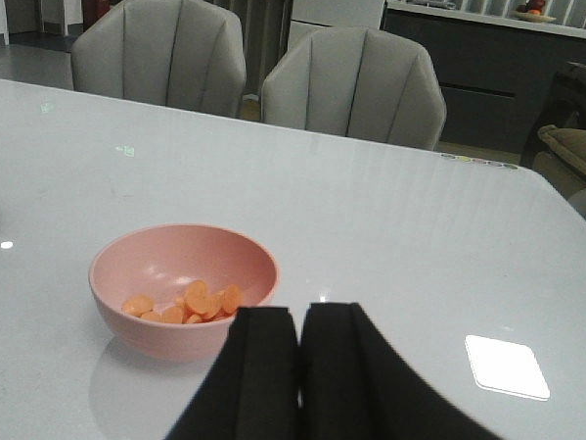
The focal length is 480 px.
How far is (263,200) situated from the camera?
2.034 feet

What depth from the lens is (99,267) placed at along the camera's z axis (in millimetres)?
356

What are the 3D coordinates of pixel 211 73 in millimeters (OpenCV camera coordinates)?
(-229, -410, 1349)

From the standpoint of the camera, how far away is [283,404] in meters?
0.080

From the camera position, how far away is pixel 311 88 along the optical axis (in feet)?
4.375

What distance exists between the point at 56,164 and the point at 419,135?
3.005ft

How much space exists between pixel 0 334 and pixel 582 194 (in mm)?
803

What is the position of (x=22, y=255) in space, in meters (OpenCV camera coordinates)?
(-0.247, 0.032, 0.440)

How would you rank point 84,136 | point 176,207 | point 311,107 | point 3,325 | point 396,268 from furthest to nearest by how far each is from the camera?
point 311,107, point 84,136, point 176,207, point 396,268, point 3,325

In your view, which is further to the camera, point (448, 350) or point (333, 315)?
point (448, 350)

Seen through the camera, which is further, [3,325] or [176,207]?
[176,207]

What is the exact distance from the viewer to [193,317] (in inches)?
14.42

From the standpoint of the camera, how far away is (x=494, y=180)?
819 mm

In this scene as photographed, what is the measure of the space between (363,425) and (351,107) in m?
1.350

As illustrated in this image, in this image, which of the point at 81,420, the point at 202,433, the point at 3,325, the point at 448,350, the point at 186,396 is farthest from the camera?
the point at 448,350

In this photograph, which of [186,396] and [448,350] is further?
[448,350]

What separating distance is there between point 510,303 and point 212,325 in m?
0.323

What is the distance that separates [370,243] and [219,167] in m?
0.264

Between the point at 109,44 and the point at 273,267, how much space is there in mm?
1205

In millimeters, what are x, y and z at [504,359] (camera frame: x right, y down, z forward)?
(177, 116, 411)

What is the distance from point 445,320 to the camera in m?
0.445

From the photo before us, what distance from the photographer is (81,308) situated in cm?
38.8

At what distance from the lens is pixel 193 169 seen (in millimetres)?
679
